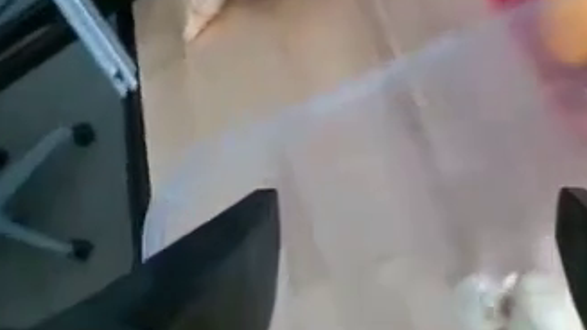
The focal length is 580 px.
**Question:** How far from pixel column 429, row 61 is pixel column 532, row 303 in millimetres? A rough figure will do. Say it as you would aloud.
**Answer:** one hundred forty-five millimetres

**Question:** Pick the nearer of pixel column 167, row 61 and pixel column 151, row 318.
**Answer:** pixel column 151, row 318

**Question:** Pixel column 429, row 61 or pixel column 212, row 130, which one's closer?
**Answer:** pixel column 429, row 61

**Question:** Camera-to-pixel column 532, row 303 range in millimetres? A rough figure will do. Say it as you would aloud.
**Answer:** two hundred eighty-six millimetres

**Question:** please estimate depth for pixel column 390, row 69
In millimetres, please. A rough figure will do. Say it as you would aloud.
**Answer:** two hundred twenty-six millimetres

